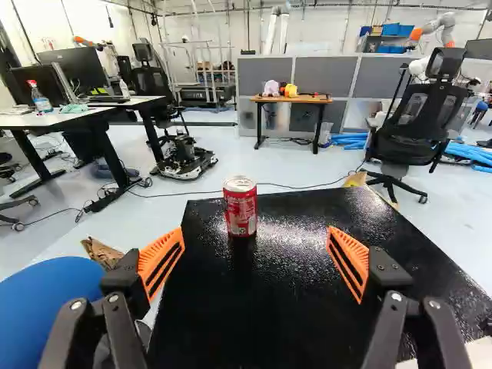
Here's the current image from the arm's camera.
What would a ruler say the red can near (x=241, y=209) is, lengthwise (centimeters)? 11.4 centimeters
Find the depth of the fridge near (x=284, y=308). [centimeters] 24.7 centimeters
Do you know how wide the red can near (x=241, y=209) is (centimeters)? 5.3 centimeters
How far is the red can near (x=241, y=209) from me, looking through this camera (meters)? 0.309 meters
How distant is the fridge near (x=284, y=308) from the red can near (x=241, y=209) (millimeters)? 156 millimeters
